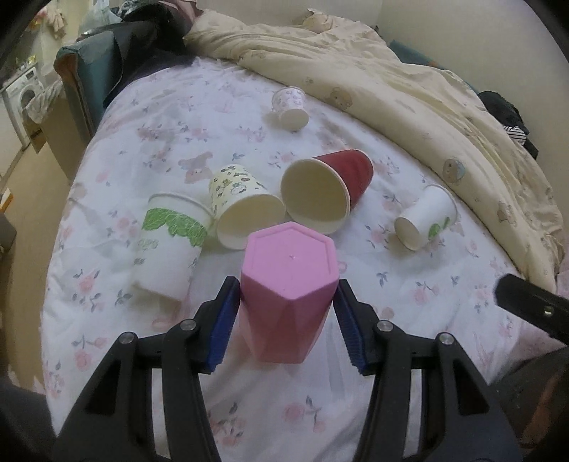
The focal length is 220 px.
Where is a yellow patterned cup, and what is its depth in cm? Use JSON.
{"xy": [244, 207], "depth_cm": 18.9}
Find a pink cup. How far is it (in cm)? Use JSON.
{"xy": [289, 273], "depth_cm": 9.9}
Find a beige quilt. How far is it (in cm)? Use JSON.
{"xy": [425, 109], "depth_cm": 44.3}
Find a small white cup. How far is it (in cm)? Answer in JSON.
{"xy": [435, 210], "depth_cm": 23.7}
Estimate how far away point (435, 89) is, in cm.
54.5
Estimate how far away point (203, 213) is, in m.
0.18
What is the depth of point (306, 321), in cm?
10.5
